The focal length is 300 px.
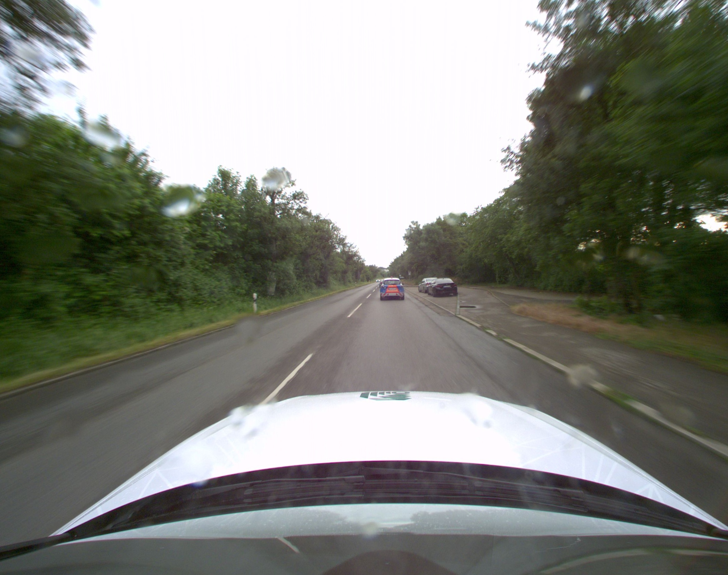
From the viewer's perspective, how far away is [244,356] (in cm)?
660

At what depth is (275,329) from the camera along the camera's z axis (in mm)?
10378

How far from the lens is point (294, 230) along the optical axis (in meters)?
21.5

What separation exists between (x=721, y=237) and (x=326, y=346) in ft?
29.1

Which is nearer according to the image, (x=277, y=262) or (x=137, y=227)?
(x=137, y=227)

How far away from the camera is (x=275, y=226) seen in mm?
21627

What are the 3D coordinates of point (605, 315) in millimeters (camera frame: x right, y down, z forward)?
(8347, 967, 10057)

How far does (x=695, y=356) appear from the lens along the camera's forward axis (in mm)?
4673

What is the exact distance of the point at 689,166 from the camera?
15.1 ft

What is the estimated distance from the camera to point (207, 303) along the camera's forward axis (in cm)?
1430

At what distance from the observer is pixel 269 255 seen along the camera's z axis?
2326cm

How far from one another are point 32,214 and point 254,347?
718 cm

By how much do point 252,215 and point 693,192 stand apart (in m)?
22.3

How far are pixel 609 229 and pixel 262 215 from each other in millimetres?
18873

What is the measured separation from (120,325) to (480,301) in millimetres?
15695

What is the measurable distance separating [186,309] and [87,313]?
3.97 metres

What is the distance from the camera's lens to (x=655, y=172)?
4.79 meters

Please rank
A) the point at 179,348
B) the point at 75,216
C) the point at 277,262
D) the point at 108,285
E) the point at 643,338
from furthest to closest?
1. the point at 277,262
2. the point at 108,285
3. the point at 75,216
4. the point at 179,348
5. the point at 643,338

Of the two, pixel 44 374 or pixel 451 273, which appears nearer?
pixel 44 374

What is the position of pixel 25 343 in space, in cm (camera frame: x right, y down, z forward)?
(-801, 128, 773)

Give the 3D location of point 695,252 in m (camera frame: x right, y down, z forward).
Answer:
(7.73, -0.79, 6.59)

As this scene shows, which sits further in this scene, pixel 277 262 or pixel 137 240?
pixel 277 262

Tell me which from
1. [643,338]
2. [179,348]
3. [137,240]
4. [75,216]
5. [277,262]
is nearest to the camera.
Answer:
[643,338]
